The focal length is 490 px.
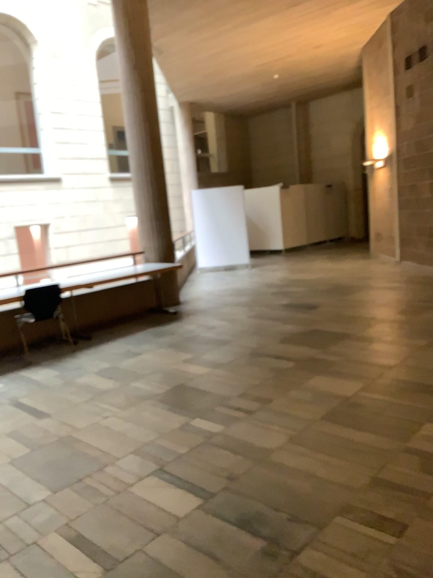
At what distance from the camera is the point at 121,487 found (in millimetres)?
2684

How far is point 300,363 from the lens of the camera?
4.43 meters

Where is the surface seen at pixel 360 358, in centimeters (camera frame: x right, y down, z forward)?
(129, 65, 439)

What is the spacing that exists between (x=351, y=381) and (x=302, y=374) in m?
0.43

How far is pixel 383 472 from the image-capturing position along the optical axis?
2605mm

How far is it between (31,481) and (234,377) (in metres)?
1.91

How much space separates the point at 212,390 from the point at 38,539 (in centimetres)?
190

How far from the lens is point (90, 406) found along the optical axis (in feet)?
12.7

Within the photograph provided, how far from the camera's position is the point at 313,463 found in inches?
109

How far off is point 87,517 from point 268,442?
45.5 inches

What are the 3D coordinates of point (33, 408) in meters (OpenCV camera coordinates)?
(-1.49, 0.98, 3.94)

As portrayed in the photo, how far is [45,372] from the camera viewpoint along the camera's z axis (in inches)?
191

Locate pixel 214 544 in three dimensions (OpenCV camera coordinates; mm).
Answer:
(-14, 1142, 2168)

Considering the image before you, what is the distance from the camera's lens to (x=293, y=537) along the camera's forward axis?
7.09ft

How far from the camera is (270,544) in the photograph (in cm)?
213

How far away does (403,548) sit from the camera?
2.05 meters

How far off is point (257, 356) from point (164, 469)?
80.8 inches
